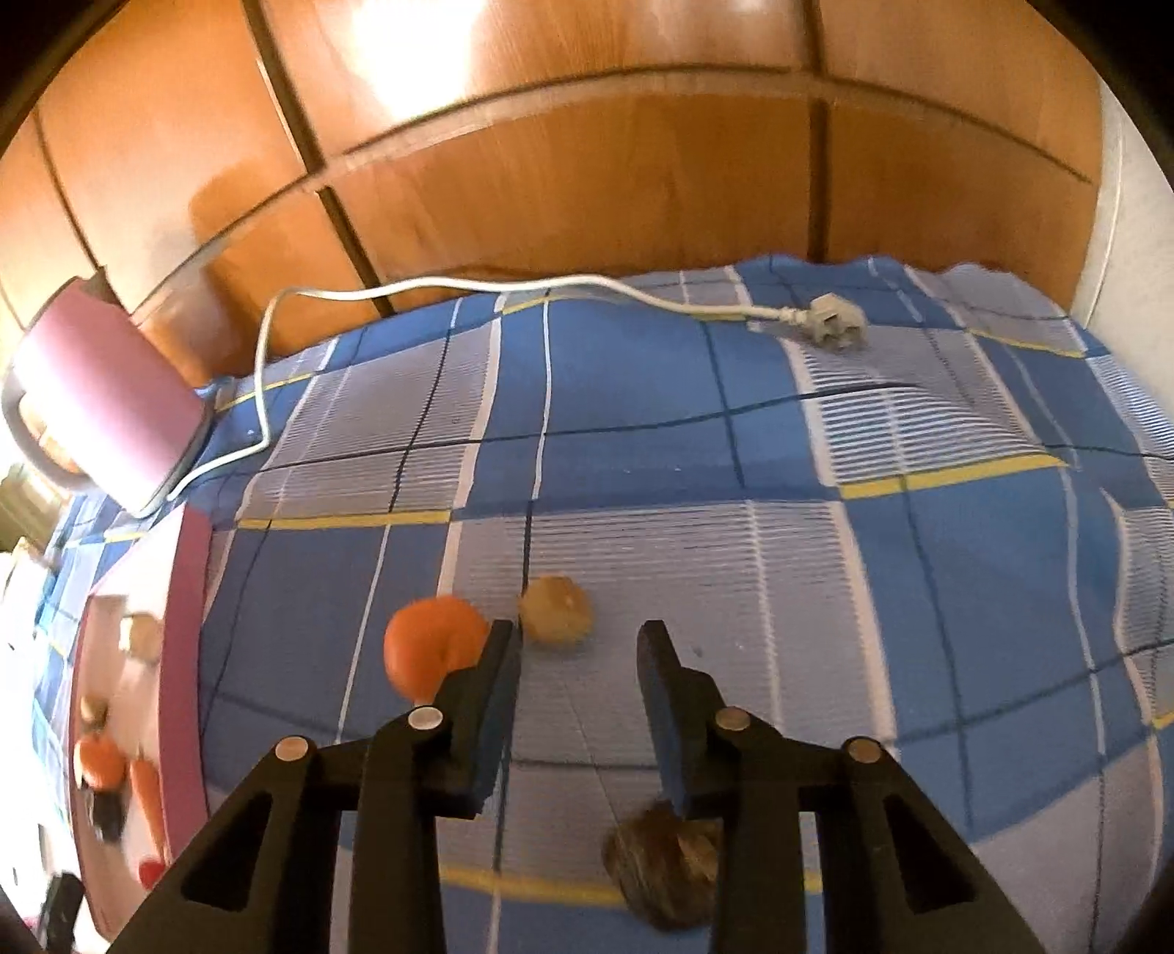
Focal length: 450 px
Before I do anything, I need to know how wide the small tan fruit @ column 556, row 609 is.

2.6 cm

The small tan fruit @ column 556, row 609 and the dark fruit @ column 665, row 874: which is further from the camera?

the small tan fruit

